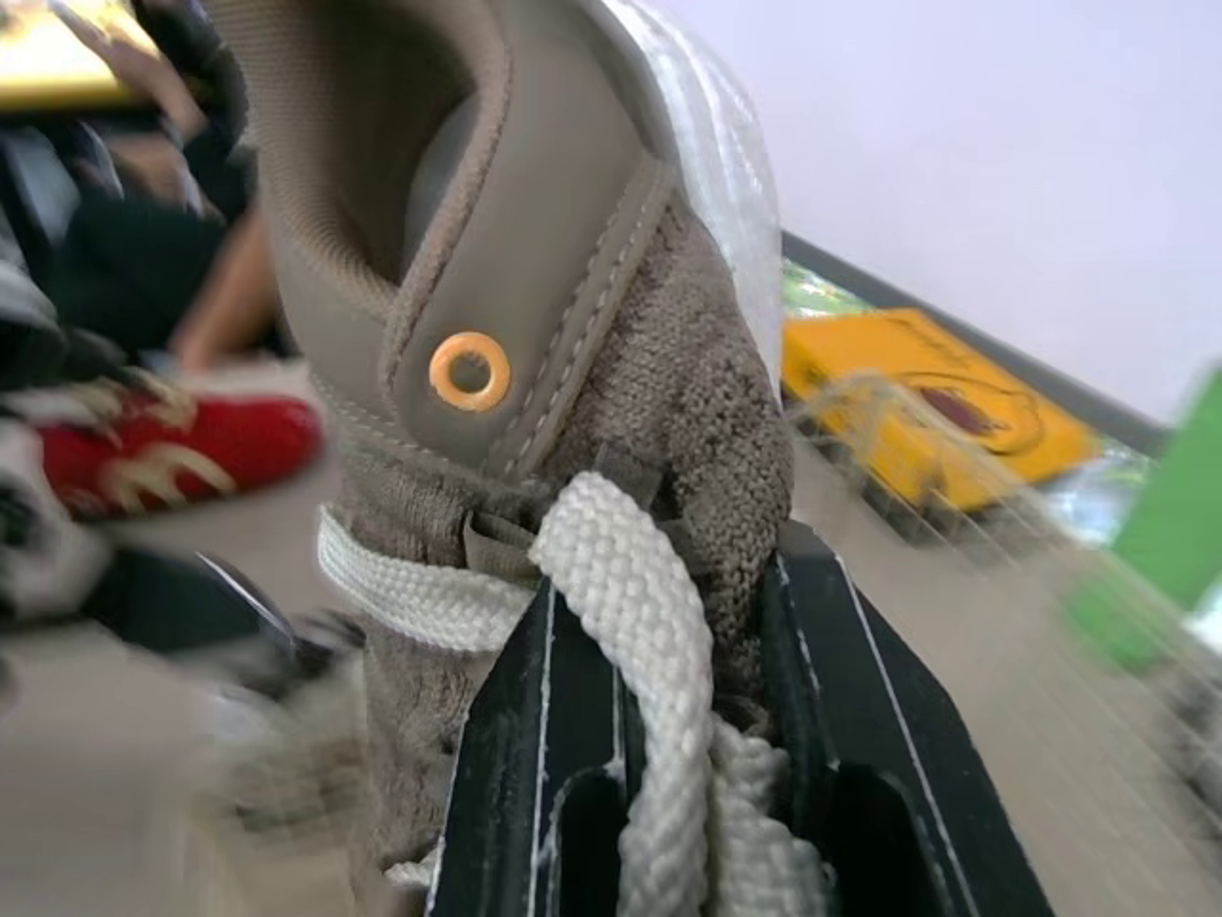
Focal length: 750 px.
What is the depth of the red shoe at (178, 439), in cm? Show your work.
Real size ≈ 7.3 cm
Edge pixels: (175, 391), (183, 505)
Size in the image = sqrt((183 - 175)^2 + (505 - 391)^2) = 114 px
Depth = focal length * real size / size in the image = 750 * 7.3 / 114 = 48.0 cm
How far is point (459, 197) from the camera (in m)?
0.08
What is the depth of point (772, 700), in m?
0.07
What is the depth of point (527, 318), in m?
0.08
